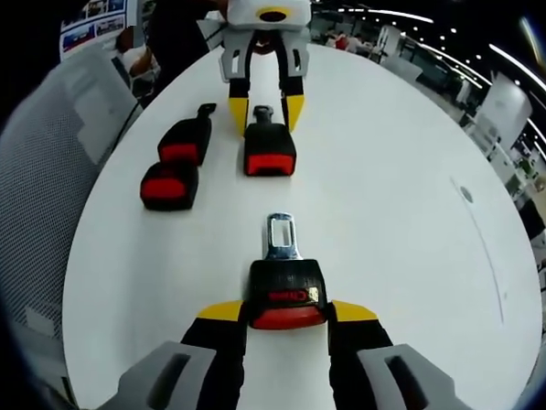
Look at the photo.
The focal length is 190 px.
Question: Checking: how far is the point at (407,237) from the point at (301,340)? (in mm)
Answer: 158mm

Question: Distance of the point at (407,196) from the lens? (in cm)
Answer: 21.7cm

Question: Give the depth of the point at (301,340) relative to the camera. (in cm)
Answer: 11.7cm

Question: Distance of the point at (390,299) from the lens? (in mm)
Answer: 138mm

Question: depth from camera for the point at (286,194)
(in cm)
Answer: 19.5cm

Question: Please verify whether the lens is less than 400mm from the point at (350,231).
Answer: Yes

